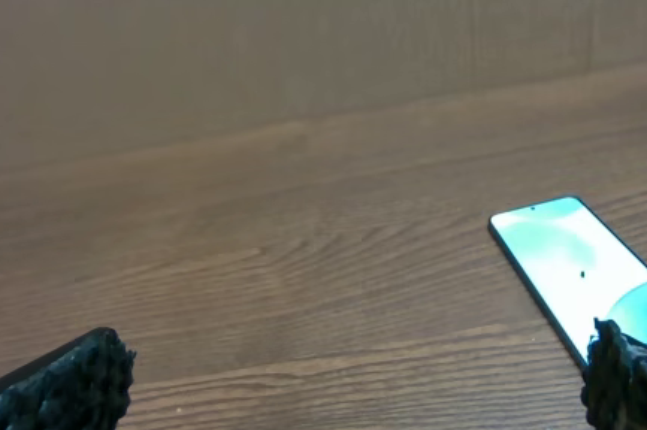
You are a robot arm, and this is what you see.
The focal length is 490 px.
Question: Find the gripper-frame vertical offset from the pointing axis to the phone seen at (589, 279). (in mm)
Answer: Go 120 mm down.

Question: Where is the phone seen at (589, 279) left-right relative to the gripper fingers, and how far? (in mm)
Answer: Roughly 144 mm right.

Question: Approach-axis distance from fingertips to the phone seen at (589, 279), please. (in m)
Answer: Estimated 0.179 m.

